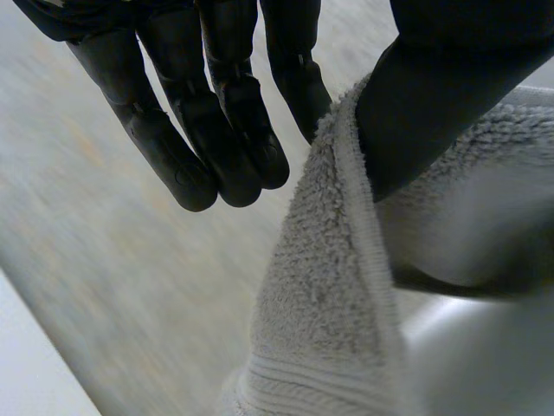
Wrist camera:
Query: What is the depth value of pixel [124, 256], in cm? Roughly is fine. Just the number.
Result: 58
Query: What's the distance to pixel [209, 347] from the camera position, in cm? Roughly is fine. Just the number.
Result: 57
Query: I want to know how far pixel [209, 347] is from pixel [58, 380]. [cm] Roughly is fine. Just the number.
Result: 25
